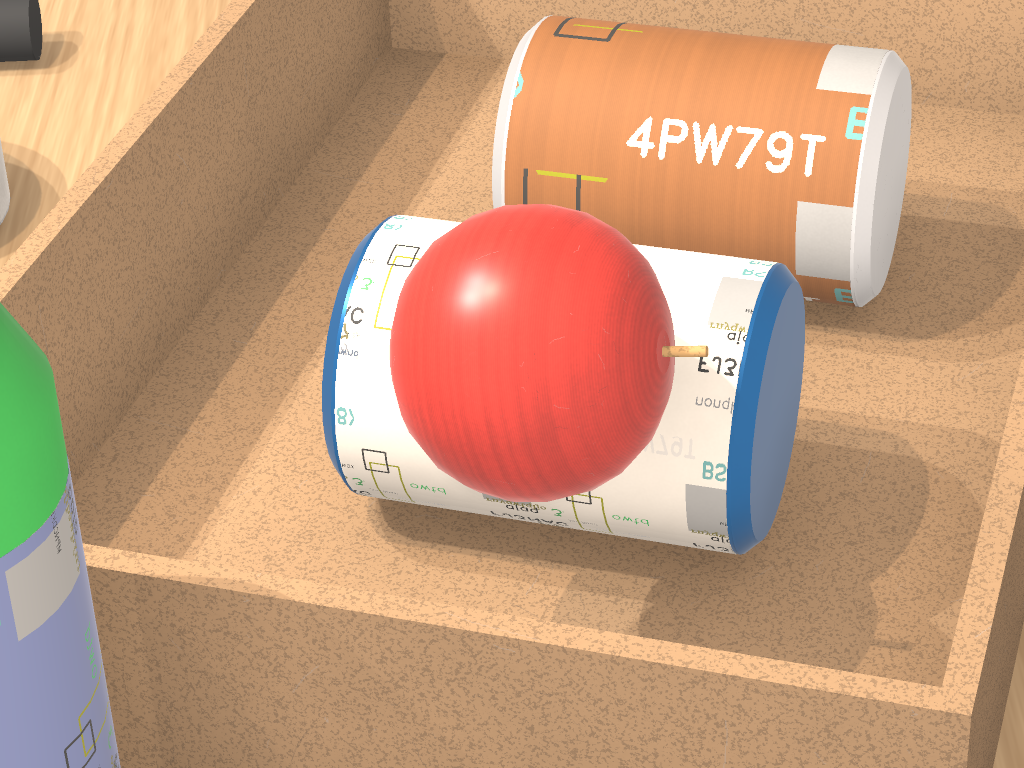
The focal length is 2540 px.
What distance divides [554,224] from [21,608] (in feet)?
0.502

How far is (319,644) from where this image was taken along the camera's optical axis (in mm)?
533

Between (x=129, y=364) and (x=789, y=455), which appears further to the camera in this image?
(x=129, y=364)

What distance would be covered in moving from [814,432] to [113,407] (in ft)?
0.634

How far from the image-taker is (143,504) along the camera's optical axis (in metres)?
0.677

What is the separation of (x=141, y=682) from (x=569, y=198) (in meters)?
0.224

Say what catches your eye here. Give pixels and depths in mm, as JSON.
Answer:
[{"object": "can", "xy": [714, 144], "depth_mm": 704}]

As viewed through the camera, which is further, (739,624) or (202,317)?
(202,317)

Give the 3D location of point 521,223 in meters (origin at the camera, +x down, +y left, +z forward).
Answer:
(-0.036, -0.002, 0.562)

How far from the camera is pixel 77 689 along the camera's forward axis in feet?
1.650

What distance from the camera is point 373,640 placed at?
1.732 ft

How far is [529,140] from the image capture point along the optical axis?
28.28 inches

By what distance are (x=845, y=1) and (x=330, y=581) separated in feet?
0.972

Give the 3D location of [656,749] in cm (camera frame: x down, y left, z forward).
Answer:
(7.5, -3.0, 52.2)

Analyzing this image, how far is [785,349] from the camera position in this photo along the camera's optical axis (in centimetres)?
63.4

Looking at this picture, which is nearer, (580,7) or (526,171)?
(526,171)

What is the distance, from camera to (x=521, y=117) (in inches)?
28.31

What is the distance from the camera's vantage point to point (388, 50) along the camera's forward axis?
886 mm
